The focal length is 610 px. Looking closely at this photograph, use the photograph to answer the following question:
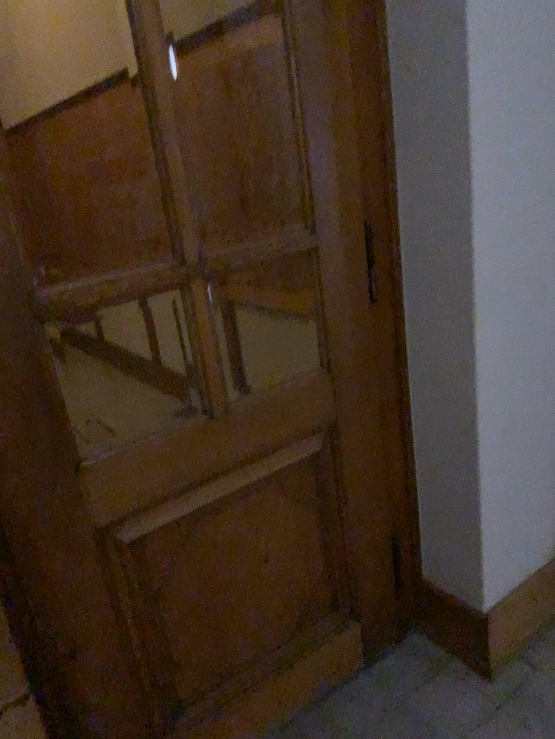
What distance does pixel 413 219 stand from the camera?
167 centimetres

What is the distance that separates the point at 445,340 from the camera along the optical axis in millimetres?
1693

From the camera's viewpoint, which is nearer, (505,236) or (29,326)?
(29,326)

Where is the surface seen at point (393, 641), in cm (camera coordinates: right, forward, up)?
(40, 210, -96)

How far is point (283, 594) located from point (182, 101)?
8.72ft

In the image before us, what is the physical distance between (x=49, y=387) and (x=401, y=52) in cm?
118

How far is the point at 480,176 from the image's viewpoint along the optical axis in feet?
5.06

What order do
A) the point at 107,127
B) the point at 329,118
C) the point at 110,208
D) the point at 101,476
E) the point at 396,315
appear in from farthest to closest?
1. the point at 110,208
2. the point at 107,127
3. the point at 396,315
4. the point at 329,118
5. the point at 101,476

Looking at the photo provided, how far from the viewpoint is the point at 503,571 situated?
6.35 ft

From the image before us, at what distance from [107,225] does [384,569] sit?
3.81 meters

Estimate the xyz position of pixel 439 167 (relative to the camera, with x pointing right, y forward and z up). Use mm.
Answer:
(412, 1546, 491)

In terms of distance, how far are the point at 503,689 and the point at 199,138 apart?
2.83 metres

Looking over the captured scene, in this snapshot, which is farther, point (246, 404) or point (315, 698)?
point (315, 698)

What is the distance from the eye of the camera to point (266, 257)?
9.88ft

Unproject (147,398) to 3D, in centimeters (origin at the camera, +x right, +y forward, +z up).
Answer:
(-103, 491, -30)

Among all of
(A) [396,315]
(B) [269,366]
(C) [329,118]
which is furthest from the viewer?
(B) [269,366]

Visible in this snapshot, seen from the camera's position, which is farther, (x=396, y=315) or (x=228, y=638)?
(x=396, y=315)

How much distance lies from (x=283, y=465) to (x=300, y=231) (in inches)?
57.7

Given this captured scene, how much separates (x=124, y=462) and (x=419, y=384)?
0.90m

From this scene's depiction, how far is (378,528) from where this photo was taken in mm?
1928

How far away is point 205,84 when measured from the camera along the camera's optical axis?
313 centimetres

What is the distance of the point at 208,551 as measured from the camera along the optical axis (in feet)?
5.12

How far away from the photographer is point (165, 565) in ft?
4.87
